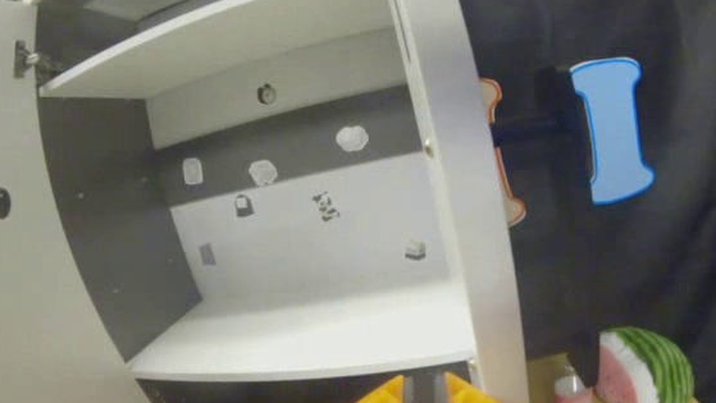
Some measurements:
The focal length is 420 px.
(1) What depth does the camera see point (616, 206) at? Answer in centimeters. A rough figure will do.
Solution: 60
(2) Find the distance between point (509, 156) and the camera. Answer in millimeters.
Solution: 622
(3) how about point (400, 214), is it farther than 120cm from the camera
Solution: no
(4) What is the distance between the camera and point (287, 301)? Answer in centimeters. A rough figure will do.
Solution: 64
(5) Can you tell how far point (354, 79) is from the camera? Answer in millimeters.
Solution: 600
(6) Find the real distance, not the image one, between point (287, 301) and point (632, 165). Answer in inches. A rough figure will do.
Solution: 24
